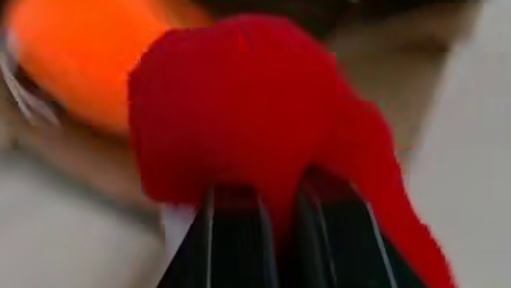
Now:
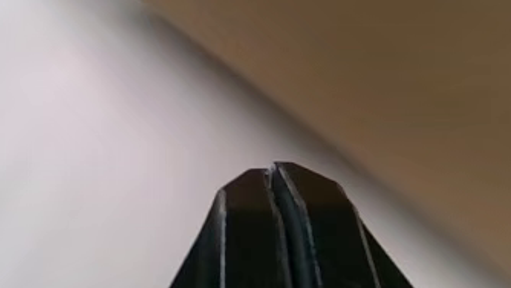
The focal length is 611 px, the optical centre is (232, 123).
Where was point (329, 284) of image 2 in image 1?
on the gripper
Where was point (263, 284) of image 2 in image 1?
on the gripper
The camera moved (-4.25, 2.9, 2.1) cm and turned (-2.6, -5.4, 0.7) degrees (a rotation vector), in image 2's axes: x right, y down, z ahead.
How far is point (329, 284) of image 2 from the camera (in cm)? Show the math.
In image 1: it moves with the camera, so can't triangulate
Estimated depth ≈ 6.3 cm
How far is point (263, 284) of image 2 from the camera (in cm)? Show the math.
In image 1: it moves with the camera, so can't triangulate
Estimated depth ≈ 6.4 cm
